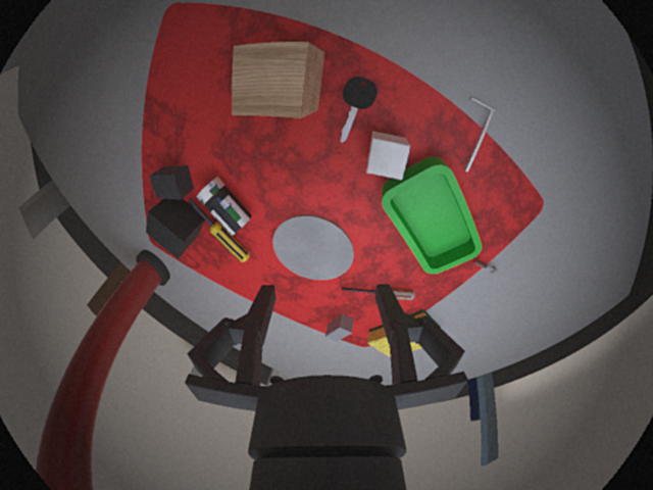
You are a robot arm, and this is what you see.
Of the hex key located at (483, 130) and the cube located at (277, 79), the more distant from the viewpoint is the hex key.
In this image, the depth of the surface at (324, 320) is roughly 377 millimeters.
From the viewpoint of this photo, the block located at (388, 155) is 162 millimeters away.
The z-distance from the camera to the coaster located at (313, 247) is 271 millimeters.
